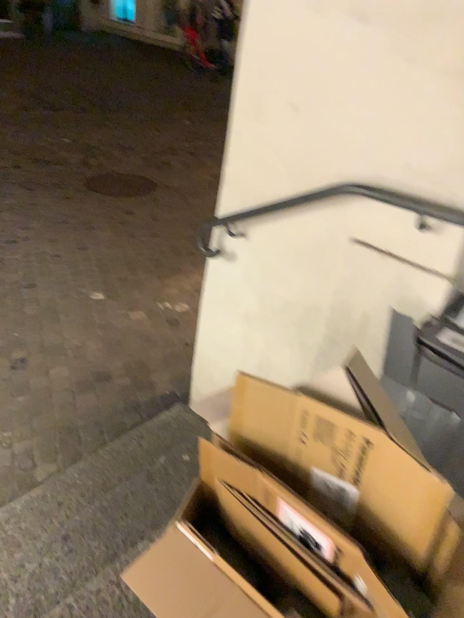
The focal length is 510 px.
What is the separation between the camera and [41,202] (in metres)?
4.88

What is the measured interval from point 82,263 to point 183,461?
2232 millimetres

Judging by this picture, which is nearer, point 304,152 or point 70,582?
point 70,582

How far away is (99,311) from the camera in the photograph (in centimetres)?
323

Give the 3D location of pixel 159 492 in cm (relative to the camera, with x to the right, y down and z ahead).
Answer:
(-26, 68, 184)

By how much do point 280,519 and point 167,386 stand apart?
1806mm

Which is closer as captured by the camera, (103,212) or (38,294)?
(38,294)

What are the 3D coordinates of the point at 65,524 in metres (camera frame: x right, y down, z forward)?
(-0.55, 0.74, 1.71)

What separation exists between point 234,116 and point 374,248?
650mm

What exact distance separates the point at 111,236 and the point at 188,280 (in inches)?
41.1

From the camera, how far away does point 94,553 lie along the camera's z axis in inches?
60.4

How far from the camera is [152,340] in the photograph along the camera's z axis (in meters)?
3.01

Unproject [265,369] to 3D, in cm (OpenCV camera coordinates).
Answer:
(13, 25, 194)

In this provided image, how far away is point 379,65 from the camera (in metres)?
1.33

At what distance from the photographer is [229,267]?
1951mm

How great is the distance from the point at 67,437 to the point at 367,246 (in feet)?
5.11

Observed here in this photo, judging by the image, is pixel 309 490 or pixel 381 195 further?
pixel 381 195

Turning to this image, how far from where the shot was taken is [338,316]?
1.64 metres

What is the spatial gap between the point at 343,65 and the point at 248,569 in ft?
4.14

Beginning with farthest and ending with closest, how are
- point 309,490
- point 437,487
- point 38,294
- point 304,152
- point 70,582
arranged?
point 38,294
point 304,152
point 70,582
point 309,490
point 437,487

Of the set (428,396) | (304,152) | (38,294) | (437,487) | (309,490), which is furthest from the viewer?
(38,294)

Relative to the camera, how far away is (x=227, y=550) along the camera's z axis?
1.03 metres

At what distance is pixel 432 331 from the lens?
4.50 feet
